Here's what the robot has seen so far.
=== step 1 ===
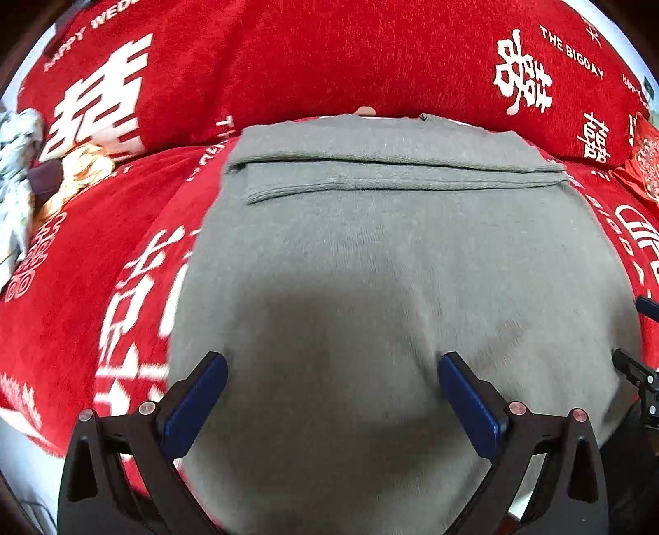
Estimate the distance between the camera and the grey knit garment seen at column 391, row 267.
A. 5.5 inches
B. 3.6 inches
A
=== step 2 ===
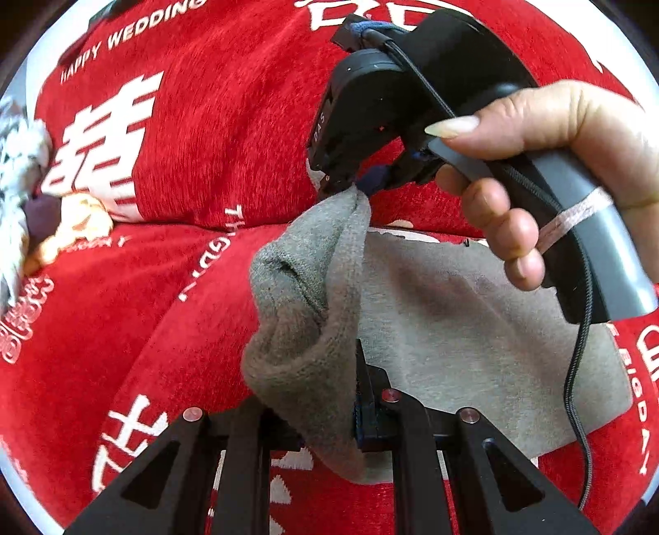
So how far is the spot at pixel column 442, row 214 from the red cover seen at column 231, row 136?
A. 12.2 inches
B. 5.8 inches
A
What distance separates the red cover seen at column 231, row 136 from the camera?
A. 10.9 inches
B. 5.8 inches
A
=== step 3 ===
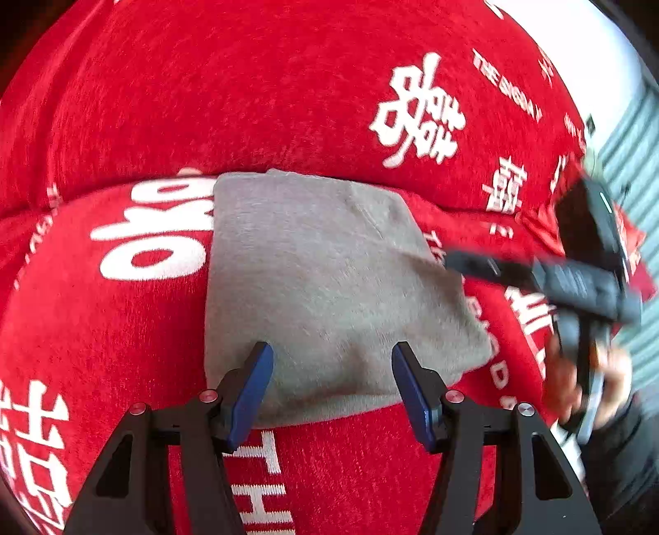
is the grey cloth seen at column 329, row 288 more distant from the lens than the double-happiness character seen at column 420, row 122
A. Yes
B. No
B
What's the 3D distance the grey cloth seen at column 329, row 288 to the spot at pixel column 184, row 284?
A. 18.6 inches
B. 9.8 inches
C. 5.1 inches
C
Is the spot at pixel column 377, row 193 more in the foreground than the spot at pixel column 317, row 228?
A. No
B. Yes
A
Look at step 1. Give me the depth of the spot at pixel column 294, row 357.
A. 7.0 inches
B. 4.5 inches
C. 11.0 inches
B
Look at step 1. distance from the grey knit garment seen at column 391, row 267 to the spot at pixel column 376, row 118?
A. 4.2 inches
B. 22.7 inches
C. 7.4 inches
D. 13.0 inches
D
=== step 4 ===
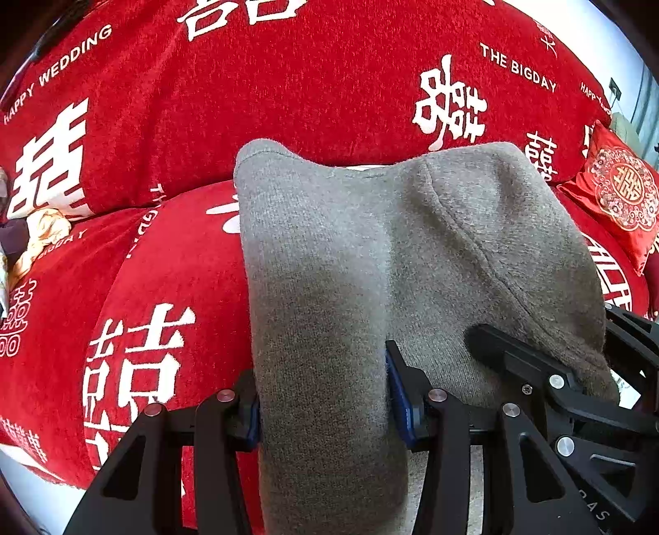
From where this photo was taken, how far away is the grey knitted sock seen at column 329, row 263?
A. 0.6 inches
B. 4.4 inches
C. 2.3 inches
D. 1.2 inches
B
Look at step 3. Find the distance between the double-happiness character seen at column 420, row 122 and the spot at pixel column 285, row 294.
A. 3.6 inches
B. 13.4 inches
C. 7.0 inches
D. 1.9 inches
B
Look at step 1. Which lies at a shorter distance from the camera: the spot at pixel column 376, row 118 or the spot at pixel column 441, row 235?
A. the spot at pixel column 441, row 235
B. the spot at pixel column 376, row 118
A
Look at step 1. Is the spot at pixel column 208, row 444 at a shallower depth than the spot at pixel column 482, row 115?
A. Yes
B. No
A
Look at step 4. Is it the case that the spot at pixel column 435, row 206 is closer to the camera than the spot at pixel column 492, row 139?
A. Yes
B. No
A
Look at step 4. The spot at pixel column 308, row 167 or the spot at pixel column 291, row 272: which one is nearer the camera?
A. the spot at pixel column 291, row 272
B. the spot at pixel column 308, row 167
A
